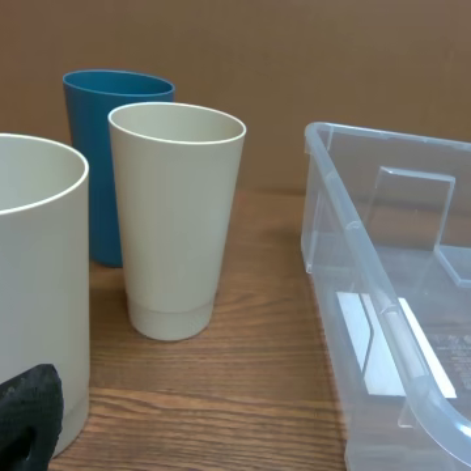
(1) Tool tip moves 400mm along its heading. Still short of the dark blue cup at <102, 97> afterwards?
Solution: no
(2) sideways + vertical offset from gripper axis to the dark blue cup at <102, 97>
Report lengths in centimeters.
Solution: Move 12.7cm left and 2.7cm up.
